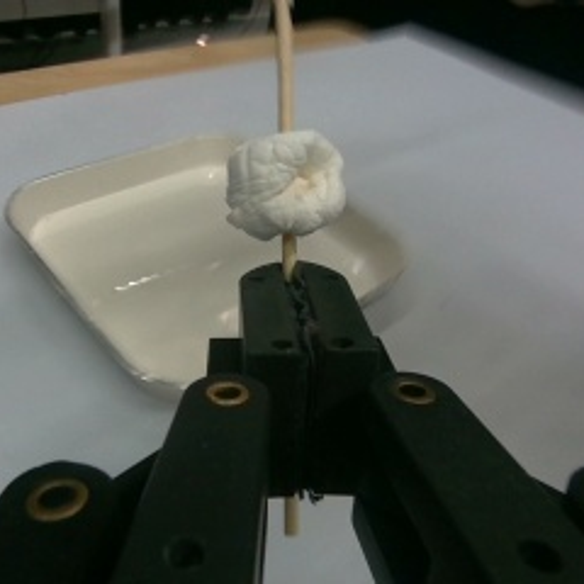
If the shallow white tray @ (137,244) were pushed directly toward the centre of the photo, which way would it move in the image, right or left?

right

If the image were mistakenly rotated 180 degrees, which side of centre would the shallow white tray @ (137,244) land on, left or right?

right

